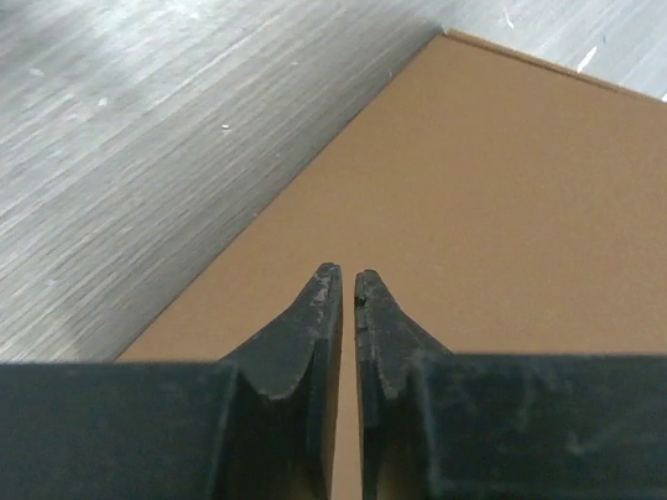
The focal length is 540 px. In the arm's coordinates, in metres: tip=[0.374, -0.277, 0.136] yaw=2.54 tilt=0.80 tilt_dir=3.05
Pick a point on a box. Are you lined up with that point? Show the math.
Box: at (574, 220)
Going straight down, the gripper lands at: (166, 149)
Offset right in the picture: about 0.112 m
Offset up in the picture: about -0.023 m
Picture right, in the arm's axes = (cos(yaw), sin(yaw)) = (cos(2.54), sin(2.54)) = (-0.824, 0.566)
Picture up, in the arm's axes = (-sin(yaw), cos(yaw)) = (-0.566, -0.824)
Move = offset right * picture right + offset up * picture up = 0.112 * (-0.824, 0.566) + (-0.023) * (-0.566, -0.824) = (-0.079, 0.082) m
New position = tip + move = (0.374, -0.277) + (-0.079, 0.082) = (0.295, -0.195) m
Distance to move = sqrt((-0.079)^2 + 0.082^2) = 0.114 m
Lined up (within 0.02 m)? 0.114 >= 0.02, so no
